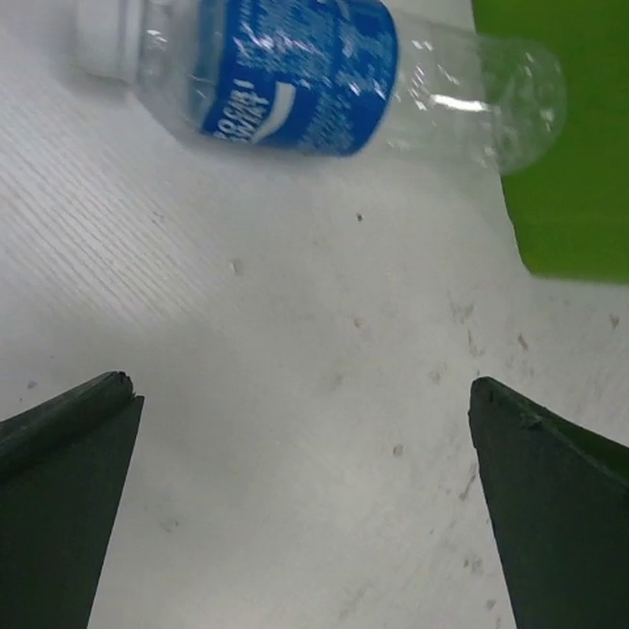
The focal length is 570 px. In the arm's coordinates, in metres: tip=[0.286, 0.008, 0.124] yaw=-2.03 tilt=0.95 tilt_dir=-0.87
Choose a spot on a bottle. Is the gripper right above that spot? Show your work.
Bottle: pixel (292, 75)
Spot straight below the gripper: (180, 348)
Offset right in the image: about 0.023 m
Offset up in the image: about 0.103 m
Image right, in the arm's axes = (cos(yaw), sin(yaw)) = (cos(-2.03), sin(-2.03)) = (-0.443, -0.896)
Image up, in the arm's axes = (-sin(yaw), cos(yaw)) = (0.896, -0.443)
Move = offset right * image right + offset up * image up = 0.023 * (-0.443, -0.896) + 0.103 * (0.896, -0.443) = (0.082, -0.066) m
New position = tip + move = (0.286, 0.008) + (0.082, -0.066) = (0.368, -0.058) m
Length of the move = sqrt(0.082^2 + (-0.066)^2) = 0.105 m
Lined up (within 0.02 m)? 0.105 >= 0.02, so no
